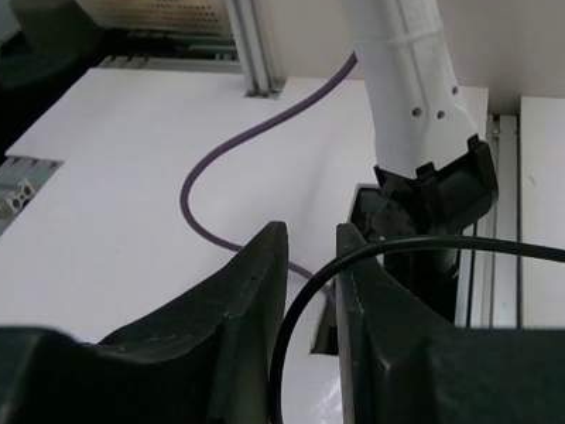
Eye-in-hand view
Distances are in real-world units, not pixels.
[request] Let me check the distance from the spot at pixel <242, 187> to the spot at pixel <393, 207>. No need to be exact. Reply in plain English.
[reply] 10 inches or so.
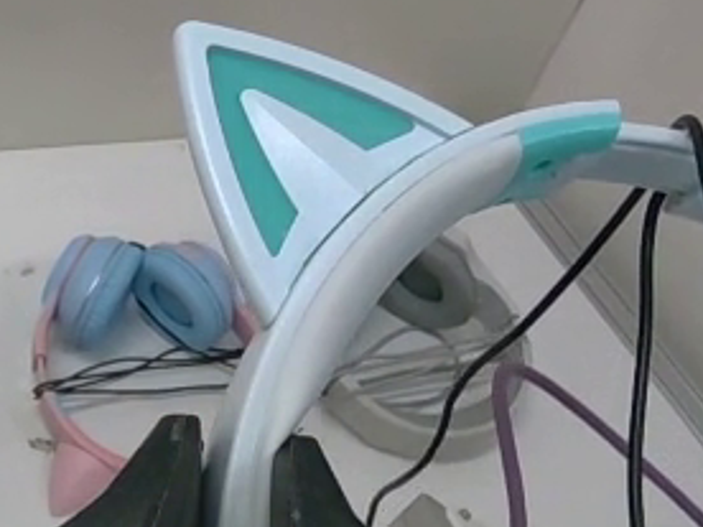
[request] Let me check the distance from the spot at pixel <105, 525> to the spot at pixel <143, 360>. No need to be exact. Reply in plain English.
[reply] 26 inches or so.
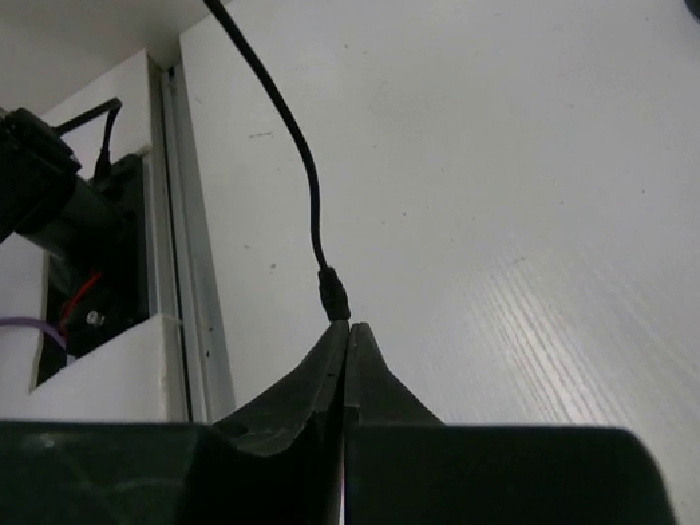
[request] Let me check the distance from the spot at pixel <3, 486> to the spot at pixel <596, 162>. No need to be exact. Reply in plain English.
[reply] 12 inches or so.
